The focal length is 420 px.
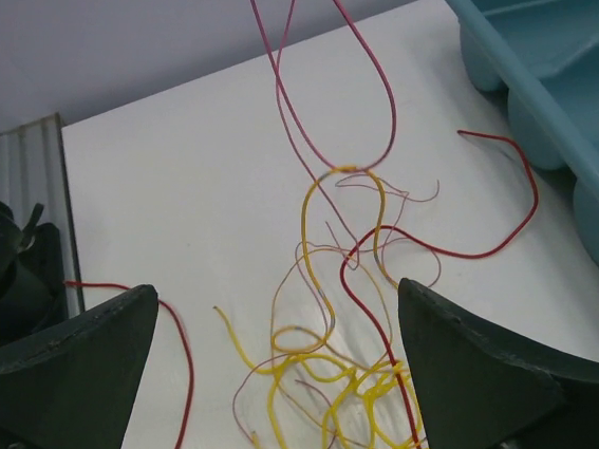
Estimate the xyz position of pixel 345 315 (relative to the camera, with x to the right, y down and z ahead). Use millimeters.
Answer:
(39, 76, 350)

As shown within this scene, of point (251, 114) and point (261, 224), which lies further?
point (251, 114)

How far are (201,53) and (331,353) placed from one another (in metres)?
0.441

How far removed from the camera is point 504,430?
7.5 cm

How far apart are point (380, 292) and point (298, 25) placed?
16.47 inches

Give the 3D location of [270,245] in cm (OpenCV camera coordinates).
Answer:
(-2.7, 2.0, 39.7)

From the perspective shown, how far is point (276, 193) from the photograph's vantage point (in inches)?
17.04

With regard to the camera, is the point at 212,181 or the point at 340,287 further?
the point at 212,181

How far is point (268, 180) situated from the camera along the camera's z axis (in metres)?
0.445

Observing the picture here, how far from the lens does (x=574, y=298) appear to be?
1.111 feet

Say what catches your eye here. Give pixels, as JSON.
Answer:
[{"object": "thin pink-red cable", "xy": [277, 89]}]

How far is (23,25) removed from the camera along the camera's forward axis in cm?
46.6

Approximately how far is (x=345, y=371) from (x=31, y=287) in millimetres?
269

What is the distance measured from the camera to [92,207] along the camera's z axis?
0.449 m

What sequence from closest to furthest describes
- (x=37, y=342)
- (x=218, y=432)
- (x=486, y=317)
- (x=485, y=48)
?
(x=37, y=342)
(x=218, y=432)
(x=486, y=317)
(x=485, y=48)

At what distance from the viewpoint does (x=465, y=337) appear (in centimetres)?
9.2

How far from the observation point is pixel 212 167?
1.524 feet

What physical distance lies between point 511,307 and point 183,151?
0.373 m
